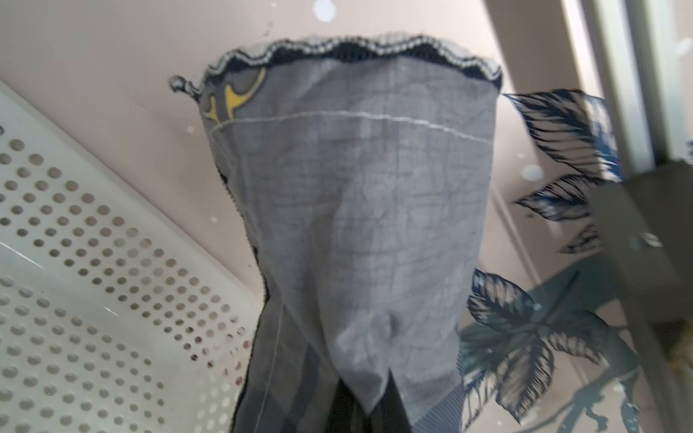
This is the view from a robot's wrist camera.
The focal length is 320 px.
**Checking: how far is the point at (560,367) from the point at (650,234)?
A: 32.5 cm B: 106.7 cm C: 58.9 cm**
A

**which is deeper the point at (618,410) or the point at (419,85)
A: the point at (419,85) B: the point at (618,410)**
B

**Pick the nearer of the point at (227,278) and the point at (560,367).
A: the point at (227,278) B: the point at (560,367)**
A

